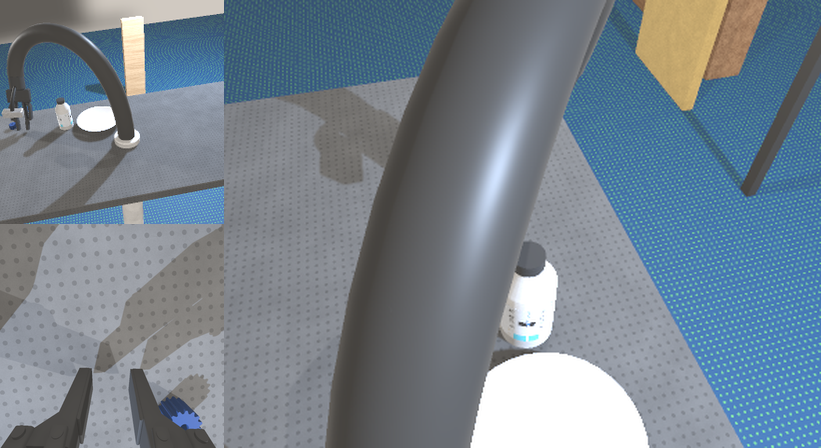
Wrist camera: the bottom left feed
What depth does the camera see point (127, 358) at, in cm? 10.8 centimetres.
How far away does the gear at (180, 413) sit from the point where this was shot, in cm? 9.5 centimetres.
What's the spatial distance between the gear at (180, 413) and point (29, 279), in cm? 14.9 centimetres.
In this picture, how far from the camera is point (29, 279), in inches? 3.8 inches.
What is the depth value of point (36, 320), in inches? 3.9 inches.
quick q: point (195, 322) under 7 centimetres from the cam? No.
